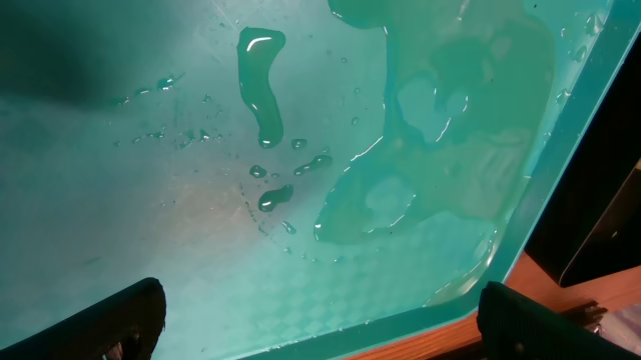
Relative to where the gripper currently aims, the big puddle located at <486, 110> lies 10.5 centimetres right and 2.2 centimetres up.
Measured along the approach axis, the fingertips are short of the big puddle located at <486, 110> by 13.4 centimetres.
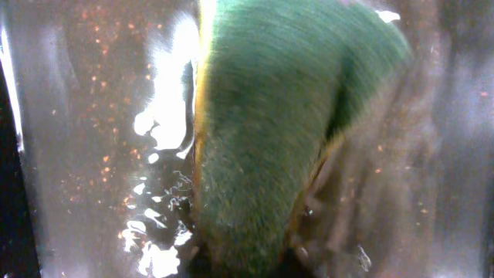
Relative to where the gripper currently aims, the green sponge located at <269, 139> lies 0.9 centimetres right and 3.5 centimetres up.
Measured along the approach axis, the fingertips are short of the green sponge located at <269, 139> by 0.5 centimetres.
